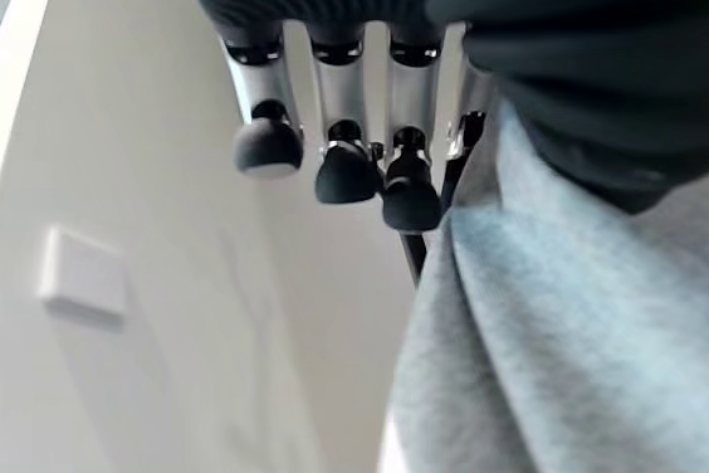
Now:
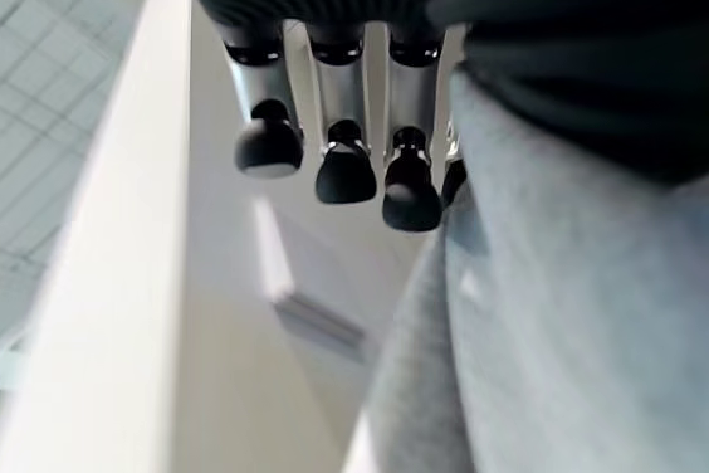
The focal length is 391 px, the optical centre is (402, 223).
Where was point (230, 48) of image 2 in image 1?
on the gripper
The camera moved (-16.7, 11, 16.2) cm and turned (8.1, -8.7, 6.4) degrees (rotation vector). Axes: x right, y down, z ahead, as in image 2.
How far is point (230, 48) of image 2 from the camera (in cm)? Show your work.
In image 1: it moves with the camera, so can't triangulate
Depth by eye ≈ 9.3 cm
